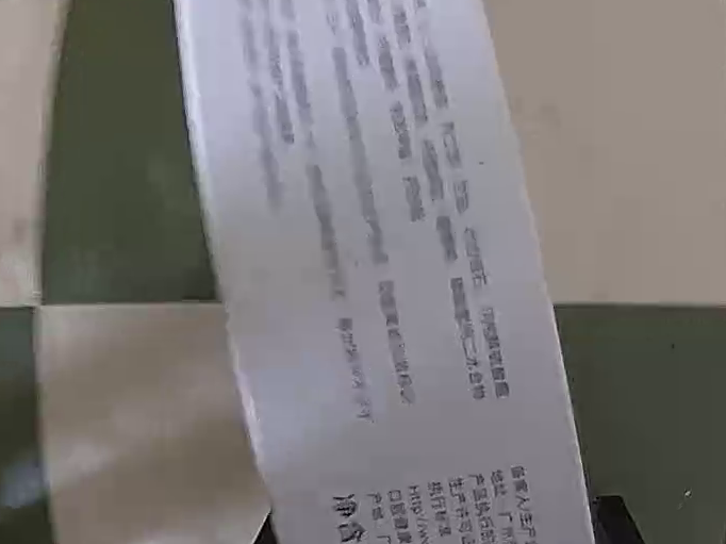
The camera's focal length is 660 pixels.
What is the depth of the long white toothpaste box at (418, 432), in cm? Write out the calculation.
True size ~ 4.6 cm
Endpoints: (256, 464), (572, 403)
Size in the image = sqrt((572 - 256)**2 + (464 - 403)**2) = 322 px
Depth = focal length * true size / size in the image = 660 * 4.6 / 322 = 9.4 cm
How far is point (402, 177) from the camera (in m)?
0.090
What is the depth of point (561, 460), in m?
0.094
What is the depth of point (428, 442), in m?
0.092
